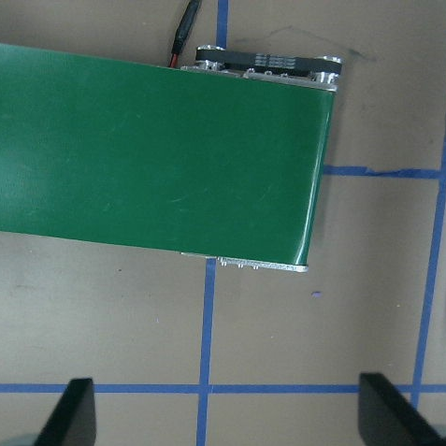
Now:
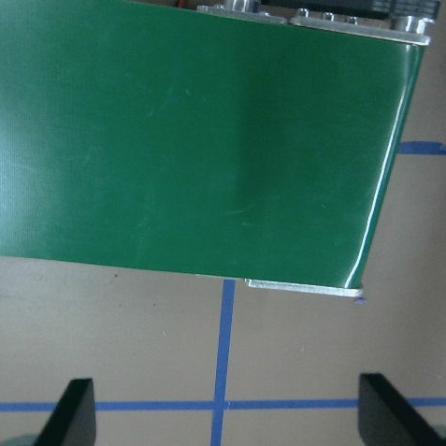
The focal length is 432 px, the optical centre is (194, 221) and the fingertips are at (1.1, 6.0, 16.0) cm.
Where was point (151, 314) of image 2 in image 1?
[147, 304]
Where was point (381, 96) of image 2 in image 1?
[307, 125]
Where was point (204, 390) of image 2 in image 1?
[191, 374]
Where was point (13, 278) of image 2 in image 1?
[38, 271]
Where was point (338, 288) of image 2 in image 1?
[288, 265]
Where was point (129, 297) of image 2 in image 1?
[130, 289]
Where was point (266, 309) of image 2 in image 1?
[241, 301]
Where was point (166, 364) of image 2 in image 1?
[159, 349]
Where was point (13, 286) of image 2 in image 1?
[37, 278]
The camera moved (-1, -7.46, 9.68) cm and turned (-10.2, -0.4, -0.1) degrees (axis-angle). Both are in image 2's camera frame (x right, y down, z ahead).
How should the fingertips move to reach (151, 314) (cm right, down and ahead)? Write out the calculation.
Same point in image 1: (147, 304)
Lens distortion: small
Corrected for the turn = (147, 304) rotated by (10.2, 0.4, 0.1) degrees = (151, 226)
Shift in y = 226 − 314 = -88 px
Pixels from centre = 226 − 221 = 5 px
Depth = (focal length × move down − pixels from centre × move ahead) / shift = (432 × (-7.46) − 5 × 9.68) / (-88) = (-3222.72 − 48.4) / (-88) = -3271.12 / (-88) = 37.2 cm
Right of the camera = (x − centre x) × depth / focal length = (151 − 194) × 37.2 / 432 = -3.7 cm
Down from the camera = (y − centre y) × depth / focal length = (314 − 221) × 37.2 / 432 = 8.0 cm
From the fingertips = (right, down, depth) − fingertips = (-3.7, 8.0, 37.2) − (1.1, 6.0, 16.0) = (-4.8, 2.0, 21.2) cm
Between the fingers? no
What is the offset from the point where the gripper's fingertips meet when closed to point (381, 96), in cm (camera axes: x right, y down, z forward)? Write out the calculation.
Same point in image 1: (307, 125)
Lens distortion: small
Corrected for the turn = (307, 125) rotated by (10.2, 0.4, 0.1) degrees = (317, 40)
Shift in x = 317 − 381 = -64 px
Pixels from centre = 317 − 194 = 123 px
Depth = (focal length × move right − pixels from centre × move ahead) / shift = (432 × (-1) − 123 × 9.68) / (-64) = (-432 − 1190.64) / (-64) = -1622.64 / (-64) = 25.4 cm
Right of the camera = (x − centre x) × depth / focal length = (381 − 194) × 25.4 / 432 = 11.0 cm
Down from the camera = (y − centre y) × depth / focal length = (96 − 221) × 25.4 / 432 = -7.3 cm
From the fingertips = (right, down, depth) − fingertips = (11.0, -7.3, 25.4) − (1.1, 6.0, 16.0) = (9.9, -13.3, 9.4) cm
Between the fingers? no
